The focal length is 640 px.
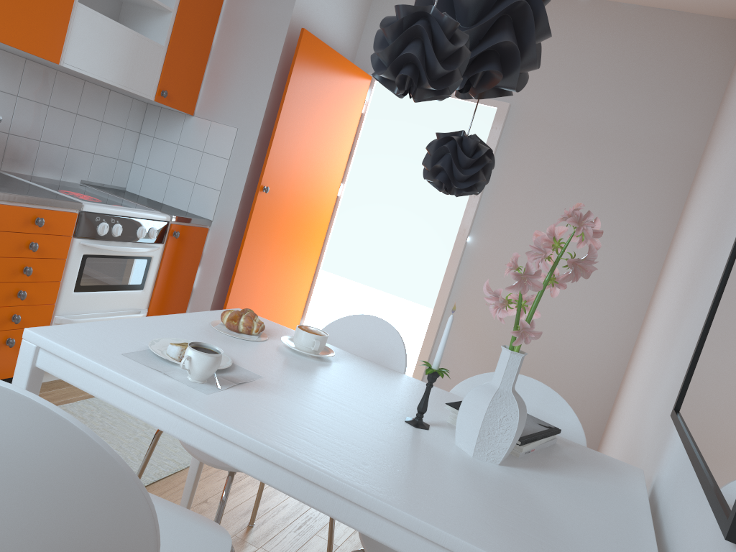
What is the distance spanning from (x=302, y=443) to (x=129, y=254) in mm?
2267

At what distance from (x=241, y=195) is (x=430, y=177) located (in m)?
2.23

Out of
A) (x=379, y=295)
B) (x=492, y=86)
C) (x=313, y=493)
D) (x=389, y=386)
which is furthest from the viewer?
(x=379, y=295)

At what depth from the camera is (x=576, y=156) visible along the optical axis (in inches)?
150

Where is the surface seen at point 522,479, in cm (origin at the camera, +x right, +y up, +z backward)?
(36, -43, -131)

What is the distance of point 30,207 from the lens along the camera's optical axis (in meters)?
2.56

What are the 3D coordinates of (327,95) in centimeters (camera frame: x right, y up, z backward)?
(-13, 105, -386)

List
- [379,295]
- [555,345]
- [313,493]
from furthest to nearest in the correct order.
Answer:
[379,295] → [555,345] → [313,493]

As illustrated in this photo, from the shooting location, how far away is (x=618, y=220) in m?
3.73

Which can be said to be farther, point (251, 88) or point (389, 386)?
point (251, 88)

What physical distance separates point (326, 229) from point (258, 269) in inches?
28.7

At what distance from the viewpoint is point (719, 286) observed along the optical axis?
5.02 ft

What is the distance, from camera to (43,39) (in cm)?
272

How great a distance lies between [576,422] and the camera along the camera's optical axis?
178 cm

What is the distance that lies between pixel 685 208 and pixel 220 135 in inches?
103

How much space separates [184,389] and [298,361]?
474mm

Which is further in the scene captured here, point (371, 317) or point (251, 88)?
point (251, 88)

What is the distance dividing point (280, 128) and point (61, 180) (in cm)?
123

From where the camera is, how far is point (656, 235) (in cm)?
365

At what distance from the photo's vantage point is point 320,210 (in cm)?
420

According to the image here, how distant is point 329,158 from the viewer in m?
4.10

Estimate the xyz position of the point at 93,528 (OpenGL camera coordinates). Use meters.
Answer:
(-0.35, -0.35, -0.87)

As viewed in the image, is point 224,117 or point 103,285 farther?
point 224,117
